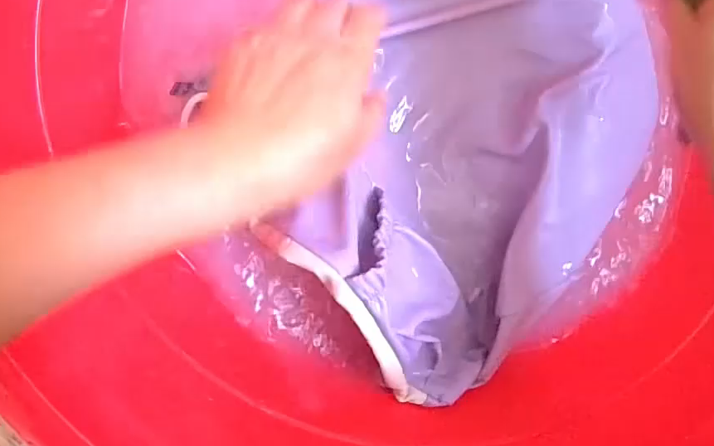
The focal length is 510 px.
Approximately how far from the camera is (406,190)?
0.384 m

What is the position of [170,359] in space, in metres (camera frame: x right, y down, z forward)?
(-0.115, 0.083, 0.291)

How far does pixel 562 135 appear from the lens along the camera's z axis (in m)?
0.376

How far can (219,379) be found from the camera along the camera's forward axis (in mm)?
312

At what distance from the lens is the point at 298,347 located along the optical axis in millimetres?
392

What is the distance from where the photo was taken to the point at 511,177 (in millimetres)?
396

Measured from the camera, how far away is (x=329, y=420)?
13.43 inches

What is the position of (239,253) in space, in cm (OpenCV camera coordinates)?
(-8.7, 2.2, 37.2)

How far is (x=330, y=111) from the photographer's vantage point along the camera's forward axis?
0.227 m

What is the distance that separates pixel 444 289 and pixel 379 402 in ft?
0.332

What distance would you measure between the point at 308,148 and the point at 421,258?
0.581 ft

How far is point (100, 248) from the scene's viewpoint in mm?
183

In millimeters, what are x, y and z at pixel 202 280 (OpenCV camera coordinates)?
(-116, 41, 368)

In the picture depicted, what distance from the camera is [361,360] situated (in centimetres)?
40.7
